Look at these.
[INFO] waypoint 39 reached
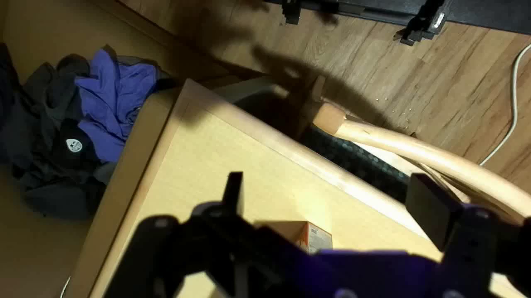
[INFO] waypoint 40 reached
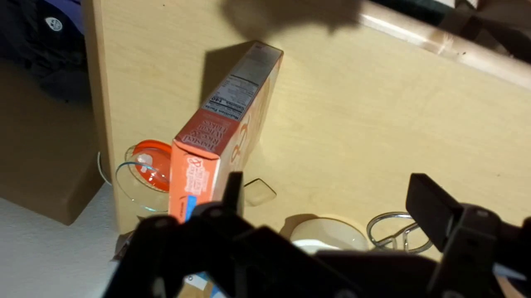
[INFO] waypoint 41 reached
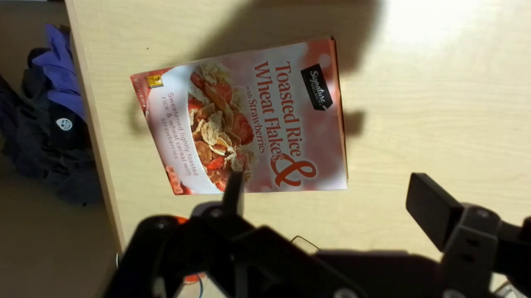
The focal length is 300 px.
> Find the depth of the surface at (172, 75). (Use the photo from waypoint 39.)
From where the picture was taken, the surface at (172, 75) is about 838mm away.
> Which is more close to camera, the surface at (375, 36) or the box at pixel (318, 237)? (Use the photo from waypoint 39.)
Between the surface at (375, 36) and the box at pixel (318, 237), the one that comes first in depth is the box at pixel (318, 237).
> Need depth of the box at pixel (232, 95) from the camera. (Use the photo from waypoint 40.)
The z-distance from the camera to the box at pixel (232, 95) is 356mm.
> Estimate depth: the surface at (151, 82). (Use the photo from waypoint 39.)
In camera coordinates, the surface at (151, 82) has a depth of 752mm.
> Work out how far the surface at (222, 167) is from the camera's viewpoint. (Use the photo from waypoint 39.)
The surface at (222, 167) lies at roughly 525mm from the camera.
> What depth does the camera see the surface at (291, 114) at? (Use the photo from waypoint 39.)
As far as I can tell, the surface at (291, 114) is 1165mm from the camera.
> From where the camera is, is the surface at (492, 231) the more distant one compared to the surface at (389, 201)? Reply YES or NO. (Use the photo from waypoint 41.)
NO
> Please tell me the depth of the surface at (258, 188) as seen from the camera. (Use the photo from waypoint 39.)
Seen from the camera, the surface at (258, 188) lies at a depth of 525mm.
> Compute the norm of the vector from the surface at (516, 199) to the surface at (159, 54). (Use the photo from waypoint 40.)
The real-world distance between the surface at (516, 199) and the surface at (159, 54) is approximately 687mm.
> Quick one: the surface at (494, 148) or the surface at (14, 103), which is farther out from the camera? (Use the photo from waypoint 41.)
Between the surface at (14, 103) and the surface at (494, 148), the greater distance from the camera belongs to the surface at (14, 103).
